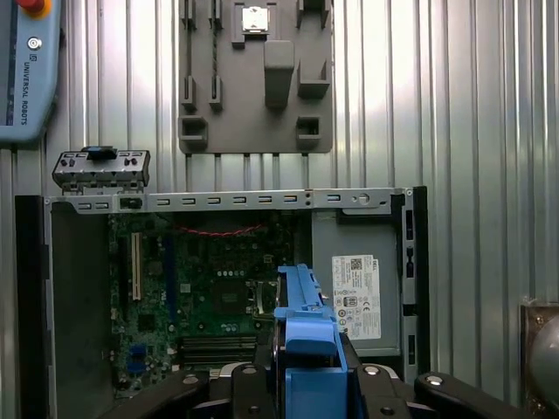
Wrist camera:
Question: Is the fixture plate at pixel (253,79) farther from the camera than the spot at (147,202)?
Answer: yes

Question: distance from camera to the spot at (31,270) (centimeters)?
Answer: 29.5

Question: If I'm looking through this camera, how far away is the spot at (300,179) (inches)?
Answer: 18.5

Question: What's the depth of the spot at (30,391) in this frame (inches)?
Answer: 11.6

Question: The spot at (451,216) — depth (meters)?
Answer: 0.474

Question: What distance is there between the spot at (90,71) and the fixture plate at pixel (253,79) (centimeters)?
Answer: 22.3

